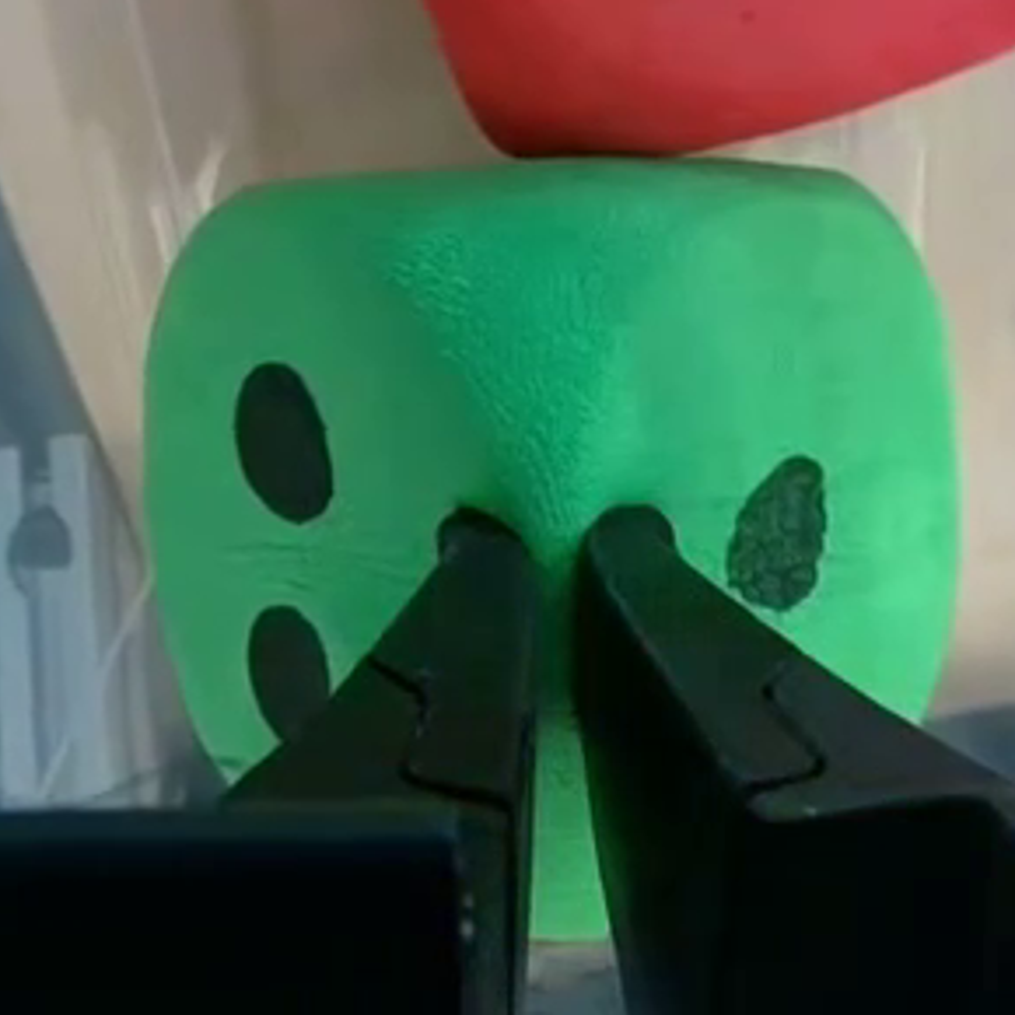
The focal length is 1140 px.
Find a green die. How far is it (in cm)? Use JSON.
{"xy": [547, 341], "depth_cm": 9.9}
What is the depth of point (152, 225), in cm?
18.6
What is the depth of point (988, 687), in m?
0.237
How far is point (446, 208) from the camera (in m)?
0.107
